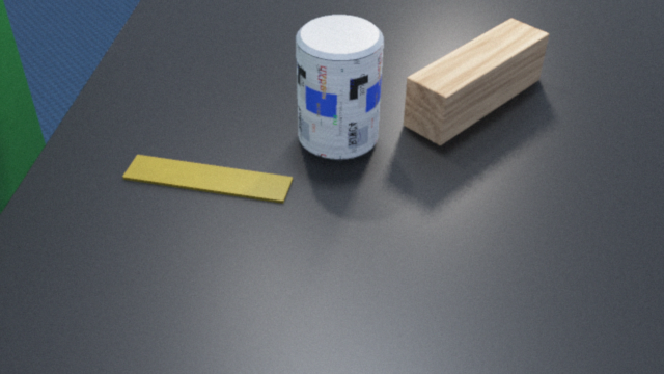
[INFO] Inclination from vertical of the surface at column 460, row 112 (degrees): 0
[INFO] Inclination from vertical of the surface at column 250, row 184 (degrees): 90
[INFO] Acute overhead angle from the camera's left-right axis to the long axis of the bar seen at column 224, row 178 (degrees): 12
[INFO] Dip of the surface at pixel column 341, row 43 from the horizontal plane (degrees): 0
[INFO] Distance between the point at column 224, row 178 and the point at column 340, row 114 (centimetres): 12
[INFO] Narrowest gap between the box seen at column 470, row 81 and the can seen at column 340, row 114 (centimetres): 3
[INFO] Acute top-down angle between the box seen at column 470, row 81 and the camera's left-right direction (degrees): 45
